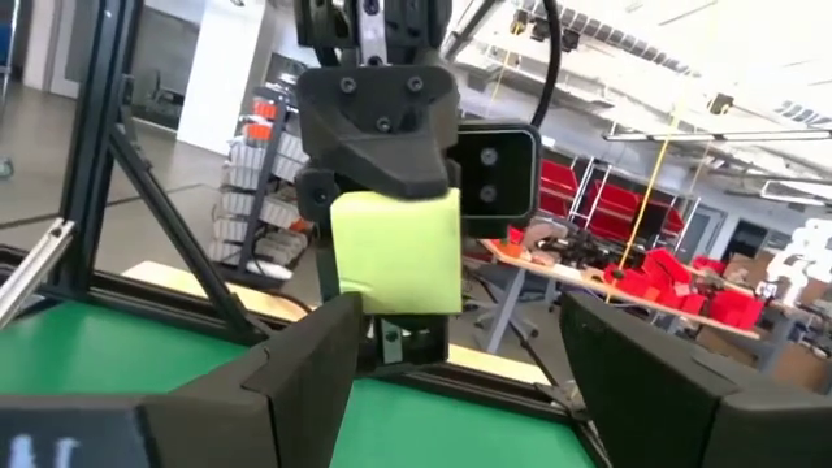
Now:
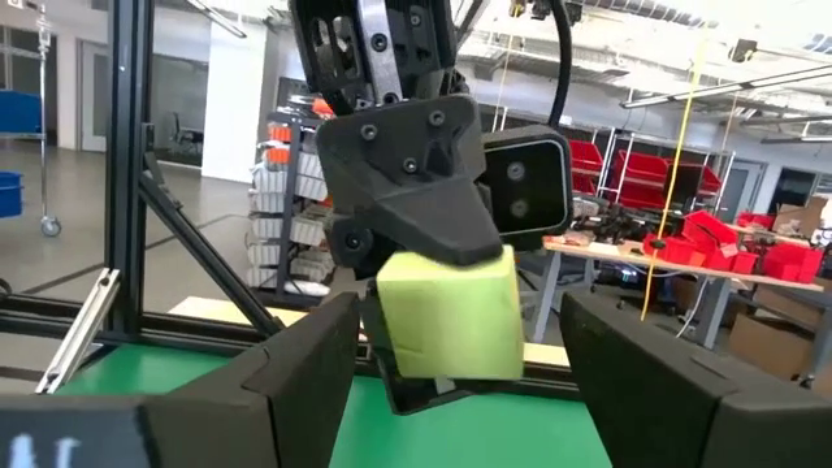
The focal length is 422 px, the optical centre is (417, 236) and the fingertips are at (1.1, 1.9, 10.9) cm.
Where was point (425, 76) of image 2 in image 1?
[413, 56]
